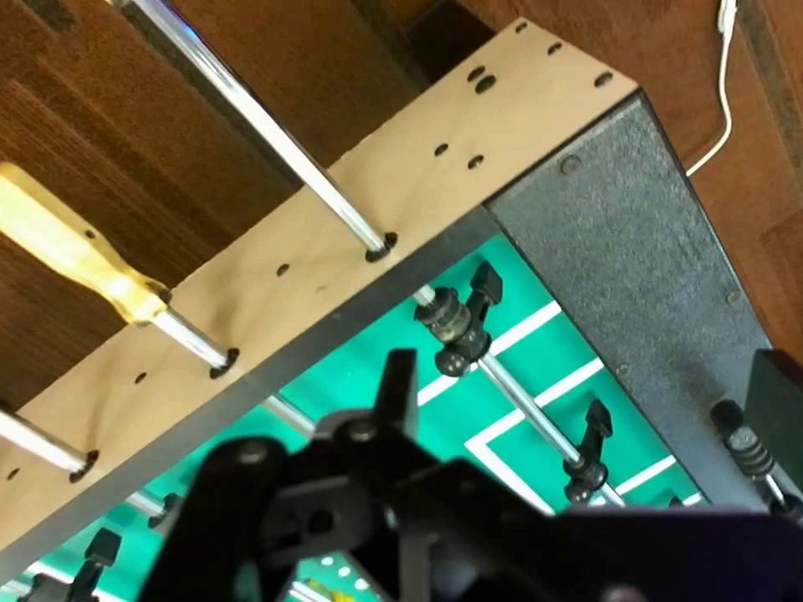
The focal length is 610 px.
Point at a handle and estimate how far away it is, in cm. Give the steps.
Pixel: (6, 197)
Endpoints: (52, 268), (87, 222)
Size in pixels = sqrt((87 - 52)^2 + (268 - 222)^2) = 58 px
Real size ≈ 3.4 cm
Depth = focal length * real size / size in pixels = 610 * 3.4 / 58 = 35.8 cm
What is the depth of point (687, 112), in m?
1.361
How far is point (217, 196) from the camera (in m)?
1.280
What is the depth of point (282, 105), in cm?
120.1
